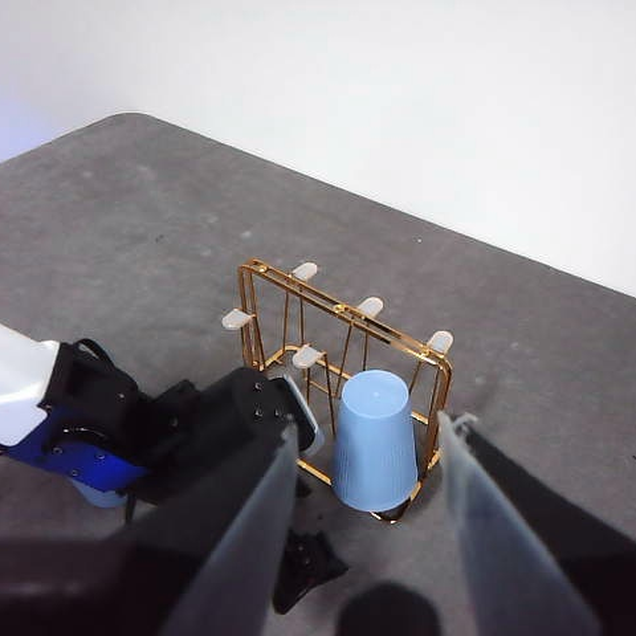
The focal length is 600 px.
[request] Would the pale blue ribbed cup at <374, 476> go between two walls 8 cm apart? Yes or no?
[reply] Yes.
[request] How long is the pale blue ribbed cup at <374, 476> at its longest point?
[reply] I'd say 12.9 cm.
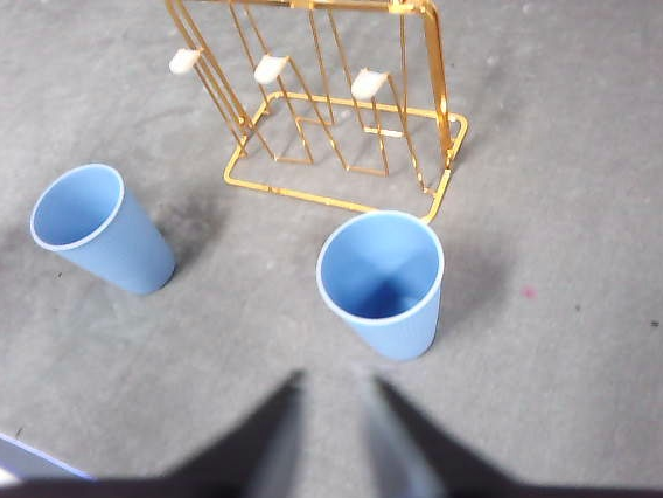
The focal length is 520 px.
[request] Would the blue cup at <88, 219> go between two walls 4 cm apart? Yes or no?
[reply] No.
